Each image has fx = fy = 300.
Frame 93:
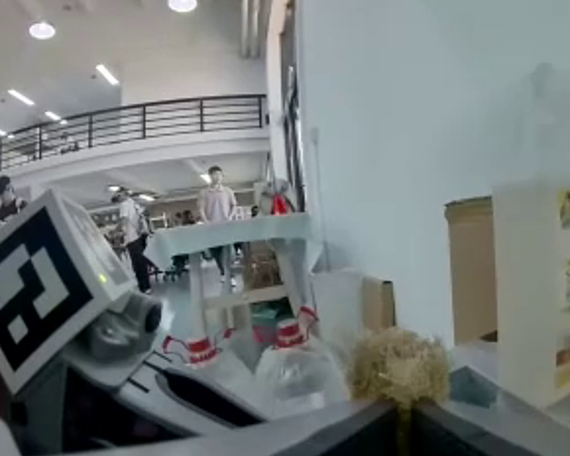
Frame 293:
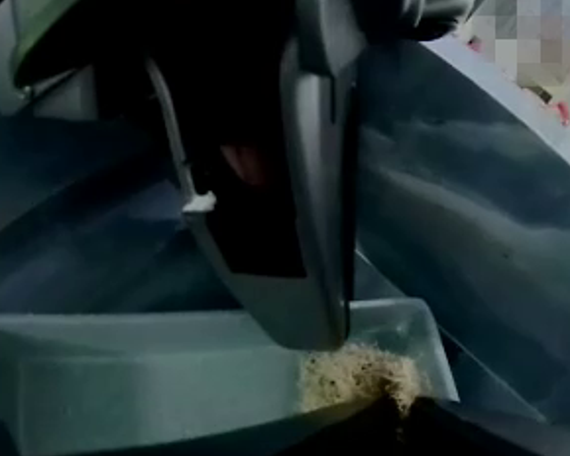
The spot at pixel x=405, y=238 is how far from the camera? approx. 15.1 cm
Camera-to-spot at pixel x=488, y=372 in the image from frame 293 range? approx. 14.9 cm
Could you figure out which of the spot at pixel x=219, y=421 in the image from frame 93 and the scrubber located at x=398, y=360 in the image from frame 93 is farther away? the spot at pixel x=219, y=421 in the image from frame 93
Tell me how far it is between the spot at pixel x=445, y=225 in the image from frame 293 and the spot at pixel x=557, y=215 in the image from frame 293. approx. 5.4 cm
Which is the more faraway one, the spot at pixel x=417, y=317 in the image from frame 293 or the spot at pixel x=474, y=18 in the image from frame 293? the spot at pixel x=474, y=18 in the image from frame 293
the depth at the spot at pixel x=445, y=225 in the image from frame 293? approx. 12.7 cm
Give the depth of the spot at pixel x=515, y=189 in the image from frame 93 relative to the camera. approx. 18.8 cm
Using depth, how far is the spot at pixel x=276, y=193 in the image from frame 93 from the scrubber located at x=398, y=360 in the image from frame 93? approx. 451.1 cm
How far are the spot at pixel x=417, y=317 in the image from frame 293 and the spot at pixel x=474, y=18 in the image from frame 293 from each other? approx. 110.0 cm
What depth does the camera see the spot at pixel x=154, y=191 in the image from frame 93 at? approx. 626.6 cm
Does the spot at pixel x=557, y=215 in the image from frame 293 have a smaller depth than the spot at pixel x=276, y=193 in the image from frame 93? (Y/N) Y
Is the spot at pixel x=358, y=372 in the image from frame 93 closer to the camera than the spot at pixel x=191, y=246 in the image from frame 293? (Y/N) Y
